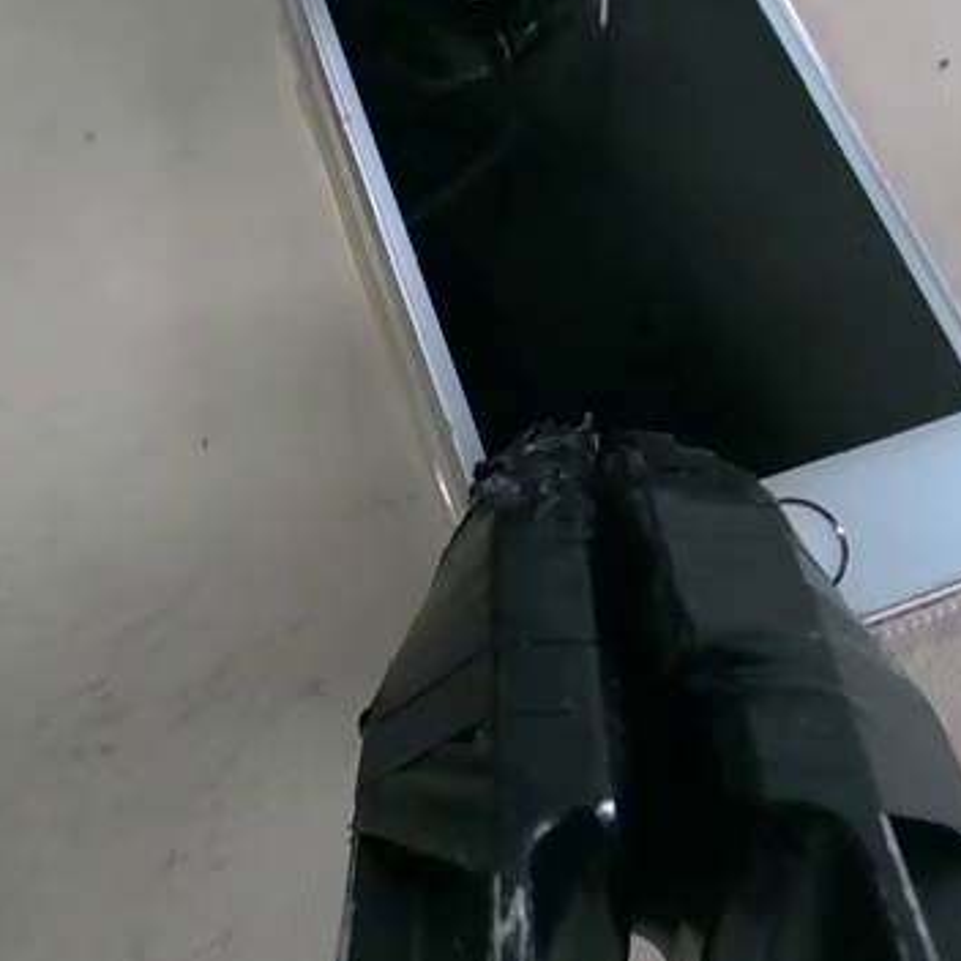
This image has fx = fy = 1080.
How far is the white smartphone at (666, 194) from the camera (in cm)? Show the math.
Real size ~ 5.9 cm
Endpoints: (394, 344), (837, 101)
Size in pixels = sqrt((837 - 394)**2 + (344 - 101)**2) = 505 px
Depth = focal length * real size / size in pixels = 1080 * 5.9 / 505 = 12.6 cm
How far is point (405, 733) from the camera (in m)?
0.064
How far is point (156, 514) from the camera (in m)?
0.113
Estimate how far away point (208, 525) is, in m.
0.113
